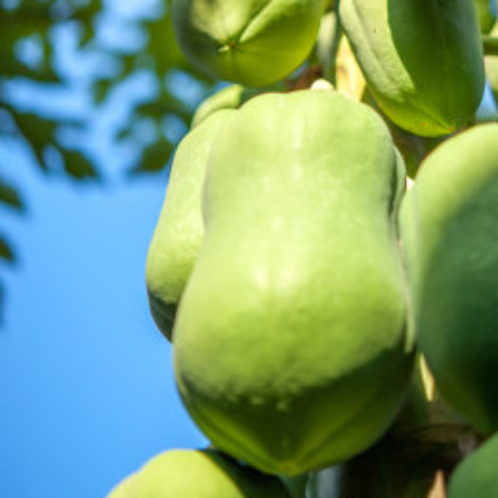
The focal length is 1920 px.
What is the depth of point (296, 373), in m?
0.929
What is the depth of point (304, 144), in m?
1.034
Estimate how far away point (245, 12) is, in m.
1.239
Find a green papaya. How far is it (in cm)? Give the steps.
Pixel: (296, 285)
Edge pixels: (285, 472), (311, 90)
Apparent size = √((311 - 285)² + (472 - 90)²) = 383 px
Physical size ≈ 19.0 cm
Distance = focal length × physical size / apparent size = 1920 × 19.0 / 383 = 95.2 cm
